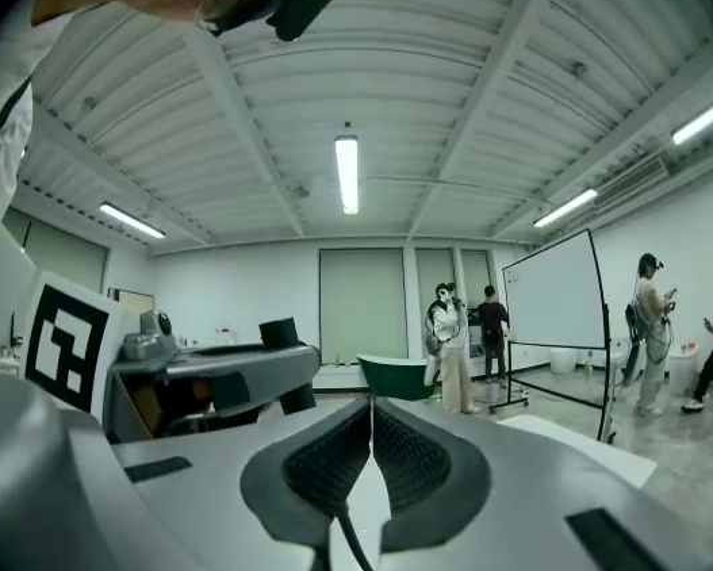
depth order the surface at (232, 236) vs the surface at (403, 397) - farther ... the surface at (232, 236)
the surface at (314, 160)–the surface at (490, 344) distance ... 5.17 m
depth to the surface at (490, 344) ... 3.90 m
